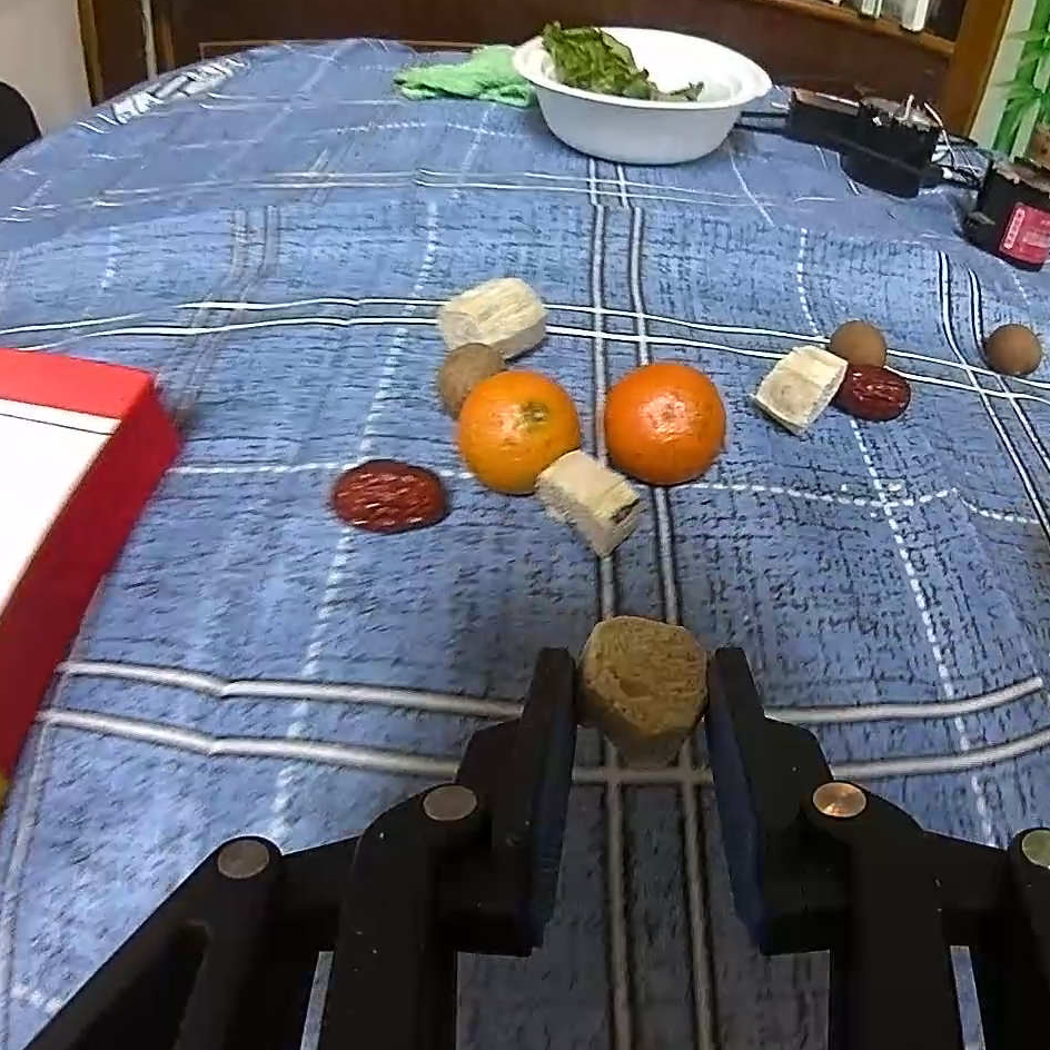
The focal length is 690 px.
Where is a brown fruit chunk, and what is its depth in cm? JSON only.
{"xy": [643, 701], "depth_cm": 10.9}
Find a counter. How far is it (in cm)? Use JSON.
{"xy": [954, 598], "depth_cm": 17.9}
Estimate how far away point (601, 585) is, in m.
0.170
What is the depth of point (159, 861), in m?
0.104
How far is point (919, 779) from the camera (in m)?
0.142
